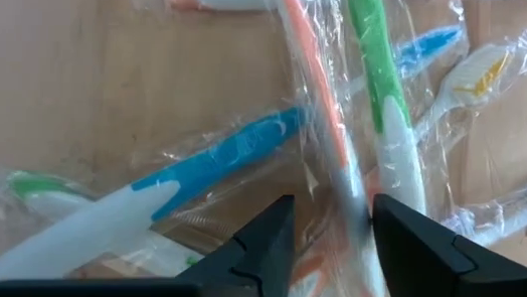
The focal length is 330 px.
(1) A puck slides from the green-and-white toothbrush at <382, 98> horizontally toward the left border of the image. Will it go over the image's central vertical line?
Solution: yes
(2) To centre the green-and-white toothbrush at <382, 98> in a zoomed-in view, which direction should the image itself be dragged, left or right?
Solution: left
